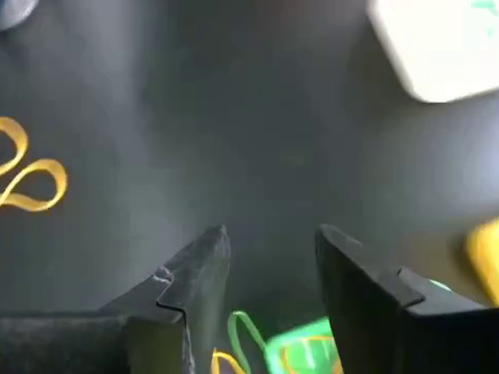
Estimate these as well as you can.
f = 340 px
You point straight at the green basket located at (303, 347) after moving 2.2 centimetres to the right and 9.6 centimetres down.
From where the picture was taken, the green basket is about 18.9 centimetres away.
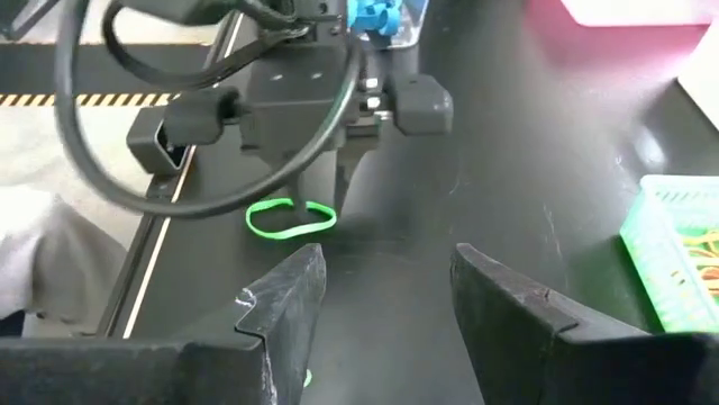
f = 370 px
From where the picture was taken, the green basket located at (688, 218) is about 28.3 centimetres away.
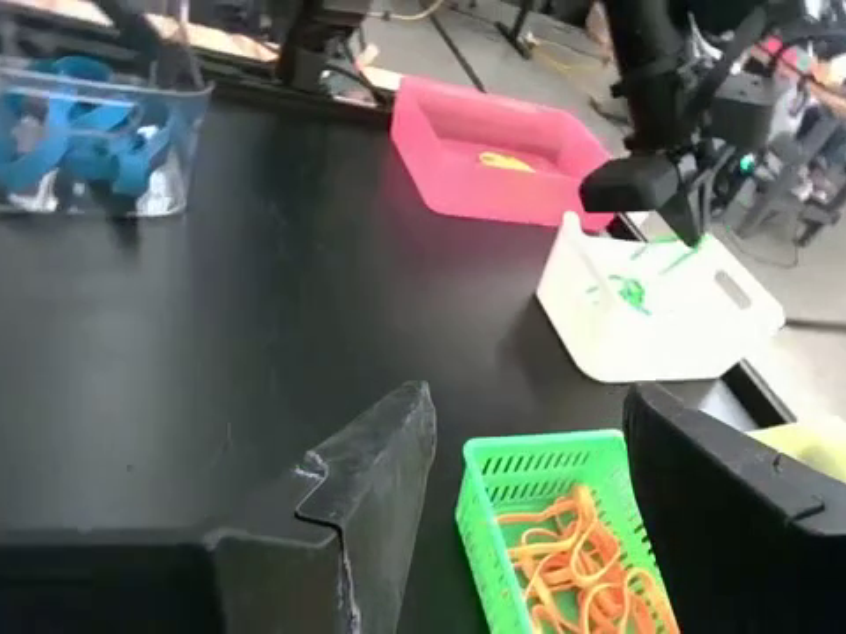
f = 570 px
From where the picture was taken, the white basket located at (668, 337) is about 45.2 centimetres away.
